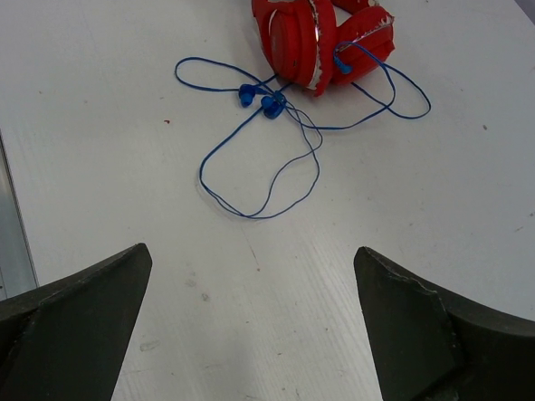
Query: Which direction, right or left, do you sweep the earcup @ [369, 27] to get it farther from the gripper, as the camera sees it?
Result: right
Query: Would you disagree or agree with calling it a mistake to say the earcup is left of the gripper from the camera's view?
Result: agree
